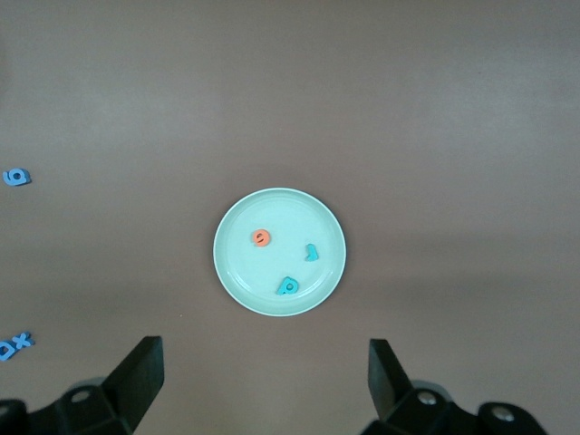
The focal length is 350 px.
How far away from the viewer does pixel (449, 299) sit? [cm] Round it.
The scene depth at pixel (449, 299) is 56 cm.
What is the distance between pixel (5, 301) and pixel (396, 323), measured point to point? [cm] Round it.
Pixel (396, 323) lies at a distance from pixel (5, 301) of about 64 cm.
what depth is pixel (368, 201) at
[cm] Round it.
The camera's distance to pixel (368, 201) comes out to 54 cm.
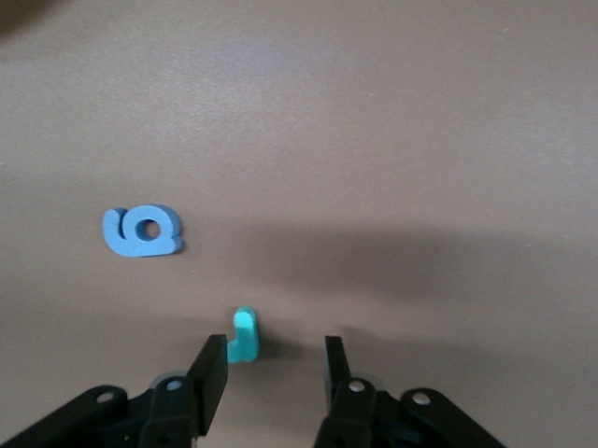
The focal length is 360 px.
How far away from the viewer does pixel (61, 385) sit? [cm] Round it.
The scene depth at pixel (61, 385) is 18 cm.
What is the distance between pixel (328, 385) and pixel (346, 110), measured point to point? [cm] Round it.
Pixel (346, 110) lies at a distance from pixel (328, 385) of about 12 cm.
what depth is pixel (301, 204) at
[cm] Round it.
The camera's distance to pixel (301, 204) comes out to 17 cm.
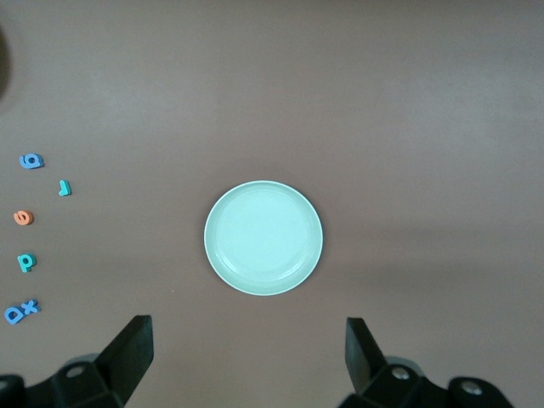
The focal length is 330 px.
How far away from the viewer does pixel (113, 218) sit? [cm] Round it.
The scene depth at pixel (113, 218) is 57 cm.
What is the distance between pixel (113, 218) and pixel (218, 138), measured point to point? [cm] Round it.
Pixel (218, 138) lies at a distance from pixel (113, 218) of about 23 cm.
what depth is pixel (36, 277) at
[cm] Round it.
The camera's distance to pixel (36, 277) comes out to 59 cm.
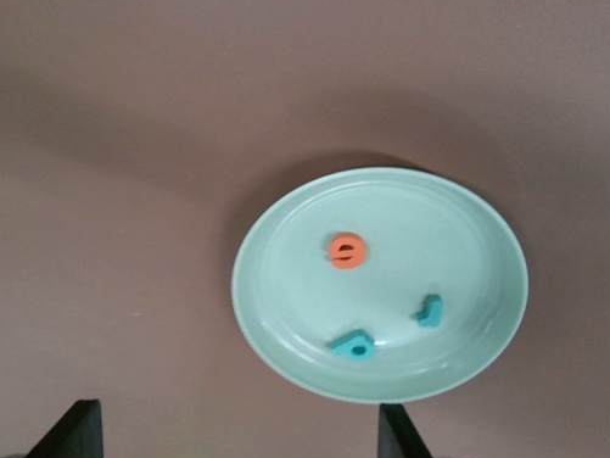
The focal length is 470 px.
How far away from the viewer does pixel (384, 286) sit? [cm] Round it.
The scene depth at pixel (384, 286) is 35 cm.
What is the distance between pixel (384, 286) and pixel (279, 362), measured point to point? [cm] Round it.
Pixel (279, 362) lies at a distance from pixel (384, 286) of about 10 cm.
what depth is pixel (475, 352) at
[cm] Round it.
The camera's distance to pixel (475, 352) comes out to 35 cm.
